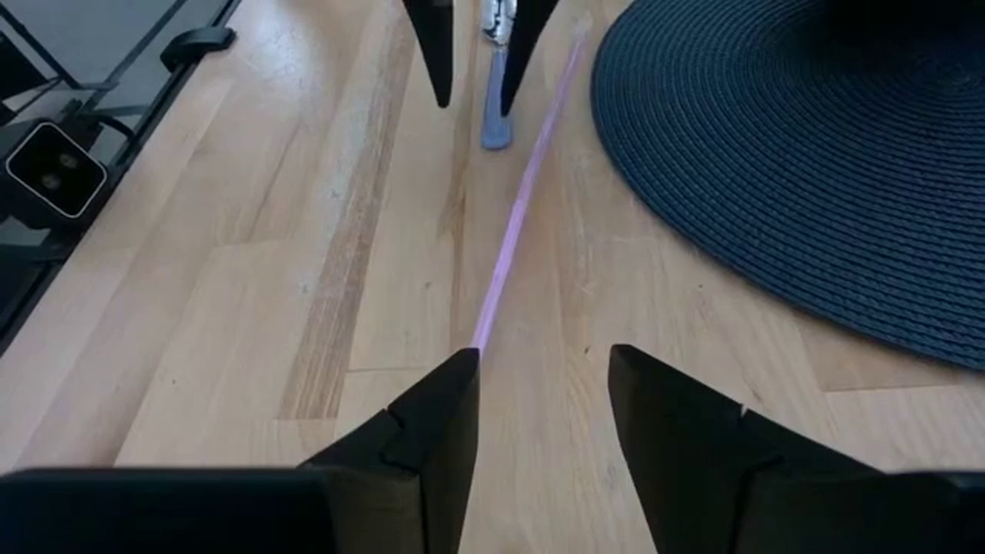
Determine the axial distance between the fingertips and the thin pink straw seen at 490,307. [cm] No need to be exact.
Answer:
approx. 11 cm
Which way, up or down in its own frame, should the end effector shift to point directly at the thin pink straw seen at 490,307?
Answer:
down
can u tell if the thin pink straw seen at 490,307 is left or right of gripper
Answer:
left
